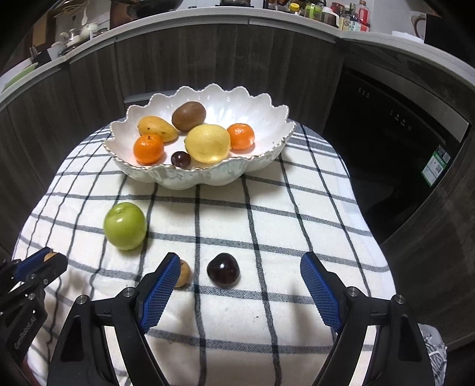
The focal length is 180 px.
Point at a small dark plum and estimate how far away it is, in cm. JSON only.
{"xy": [223, 268], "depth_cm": 14.9}
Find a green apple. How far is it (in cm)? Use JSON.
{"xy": [124, 223], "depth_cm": 14.6}
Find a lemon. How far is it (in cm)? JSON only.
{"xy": [207, 142], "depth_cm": 21.9}
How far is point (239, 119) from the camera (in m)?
0.326
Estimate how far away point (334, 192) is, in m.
0.247
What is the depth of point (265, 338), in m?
0.126
